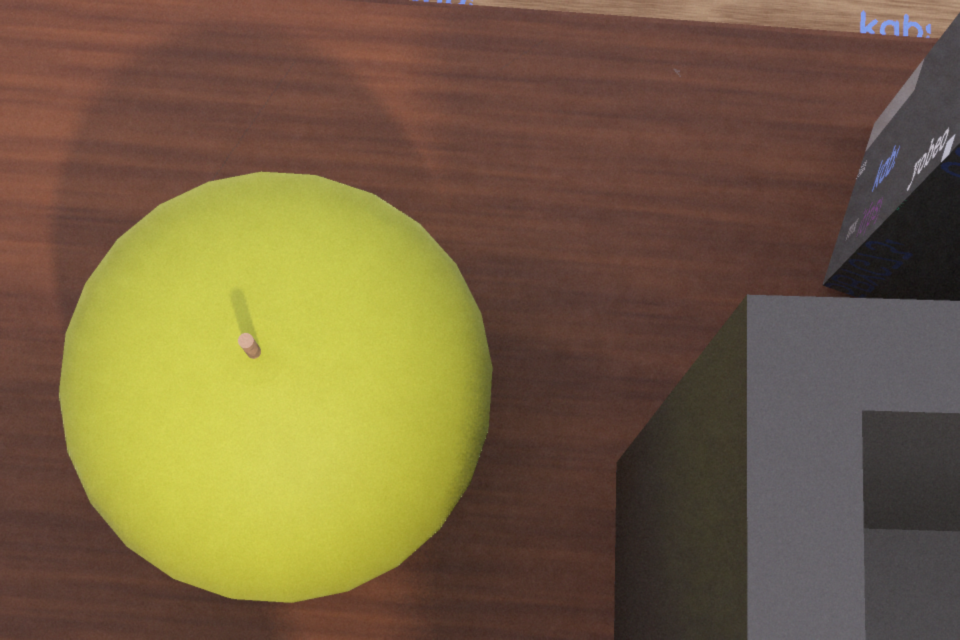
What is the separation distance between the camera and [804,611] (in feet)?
0.58

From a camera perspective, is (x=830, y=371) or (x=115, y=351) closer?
(x=830, y=371)

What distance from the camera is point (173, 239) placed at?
0.29 meters

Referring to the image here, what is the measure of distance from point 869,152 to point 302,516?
0.15m

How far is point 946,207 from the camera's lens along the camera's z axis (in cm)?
28.6

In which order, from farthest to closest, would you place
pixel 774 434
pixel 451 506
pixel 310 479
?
pixel 451 506 > pixel 310 479 > pixel 774 434

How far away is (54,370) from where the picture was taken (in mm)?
354

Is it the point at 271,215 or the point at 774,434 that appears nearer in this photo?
the point at 774,434

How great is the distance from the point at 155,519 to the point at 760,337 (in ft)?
0.46

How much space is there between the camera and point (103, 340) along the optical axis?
11.34 inches

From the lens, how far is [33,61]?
368 mm

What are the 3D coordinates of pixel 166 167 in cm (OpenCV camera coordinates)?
(-6.9, -3.4, 36.3)

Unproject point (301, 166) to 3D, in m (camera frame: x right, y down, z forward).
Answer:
(-0.039, -0.034, 0.364)

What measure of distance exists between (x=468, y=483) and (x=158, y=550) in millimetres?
59

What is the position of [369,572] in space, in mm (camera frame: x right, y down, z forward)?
(-20, 46, 302)

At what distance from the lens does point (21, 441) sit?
0.35 metres

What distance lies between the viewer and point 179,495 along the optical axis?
282mm

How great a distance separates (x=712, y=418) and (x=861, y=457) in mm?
30

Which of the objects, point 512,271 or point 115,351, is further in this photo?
point 512,271

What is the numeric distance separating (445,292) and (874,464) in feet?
0.31

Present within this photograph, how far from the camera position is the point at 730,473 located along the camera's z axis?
19.2cm

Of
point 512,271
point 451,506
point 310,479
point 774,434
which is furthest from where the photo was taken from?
point 512,271

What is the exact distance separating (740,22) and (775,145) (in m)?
0.71
